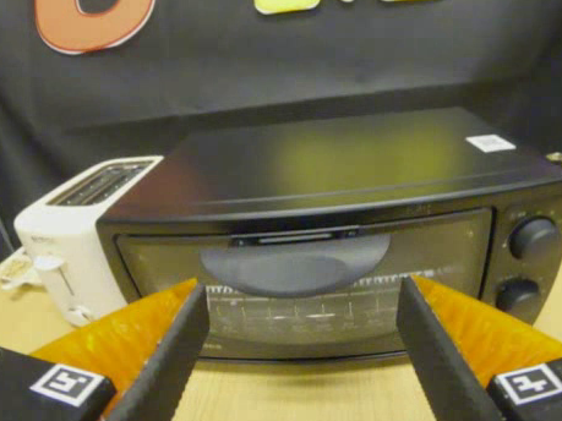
the toaster oven seen at (345, 224) depth: 23 cm
sensor-to-point at (409, 80) distance: 58 cm
measured depth of the white toaster seen at (75, 238): 31 cm
the point at (174, 25) range from camera: 58 cm
range to the point at (156, 110): 63 cm
lens-to-point at (535, 126) distance: 61 cm
